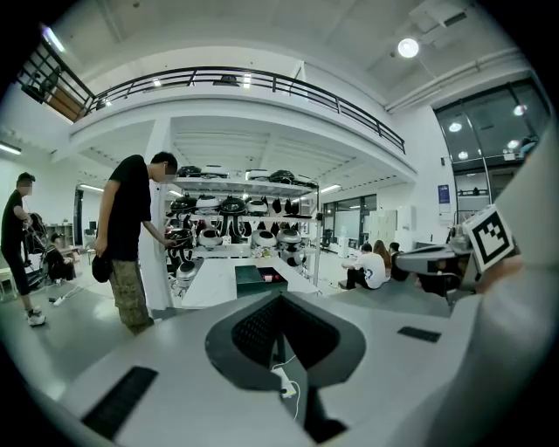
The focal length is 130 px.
The range from the camera to the surface at (349, 230) is 529 centimeters.
The surface at (273, 137) sits 202 centimeters from the camera.
The estimated depth of the surface at (188, 217) from the camera is 131 centimeters.
The camera's distance to the surface at (307, 120) comes out to 159 centimeters.
Seen from the camera, the surface at (328, 175) lies at a depth of 356 centimeters.
The camera depth at the surface at (294, 130) is 162 centimeters.
From the viewpoint of this photo, the surface at (362, 230) is 476 centimeters away.
The direct distance between the surface at (349, 230) and the surface at (273, 137) works out to 487 centimeters.
